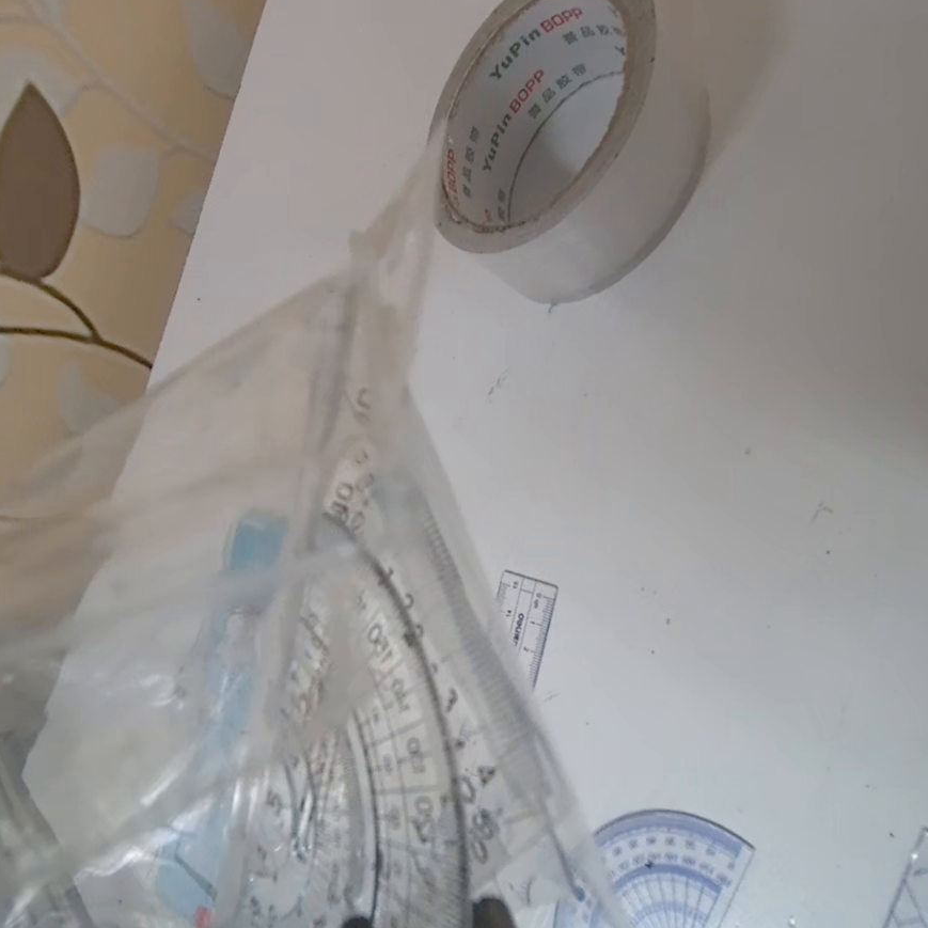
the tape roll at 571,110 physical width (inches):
4
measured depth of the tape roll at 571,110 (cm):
30
